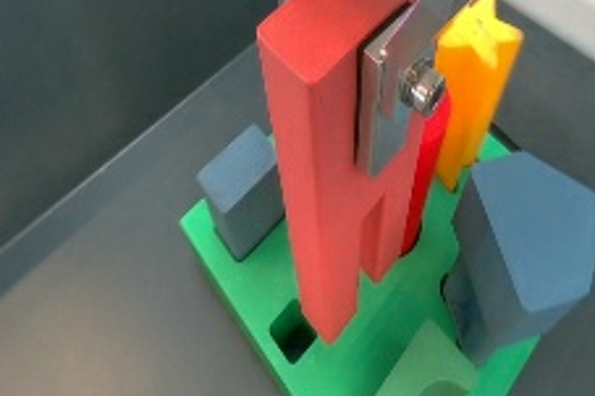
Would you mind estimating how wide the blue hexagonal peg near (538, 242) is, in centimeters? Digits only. 6.3
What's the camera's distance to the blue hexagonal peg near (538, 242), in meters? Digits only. 0.194
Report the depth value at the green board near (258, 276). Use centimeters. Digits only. 29.5
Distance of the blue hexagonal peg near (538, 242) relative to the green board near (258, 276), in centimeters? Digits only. 18.4
